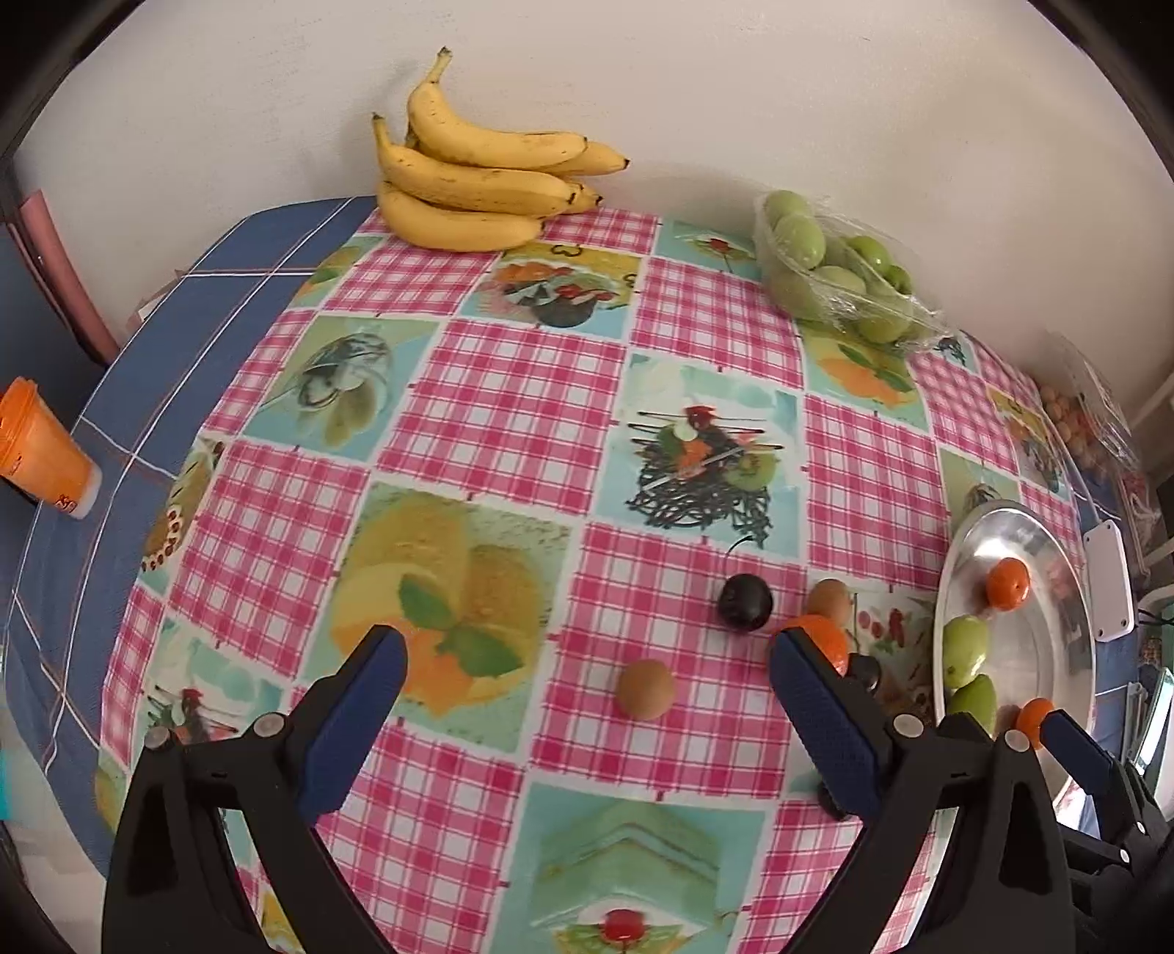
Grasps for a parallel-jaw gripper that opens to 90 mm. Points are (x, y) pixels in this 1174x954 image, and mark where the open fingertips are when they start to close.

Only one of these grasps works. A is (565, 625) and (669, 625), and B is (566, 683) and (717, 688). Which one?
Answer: B

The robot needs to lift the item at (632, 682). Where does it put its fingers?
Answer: [[632, 639], [655, 740]]

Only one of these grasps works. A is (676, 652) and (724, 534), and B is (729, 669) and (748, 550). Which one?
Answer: B

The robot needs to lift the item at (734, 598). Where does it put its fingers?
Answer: [[714, 564], [764, 649]]

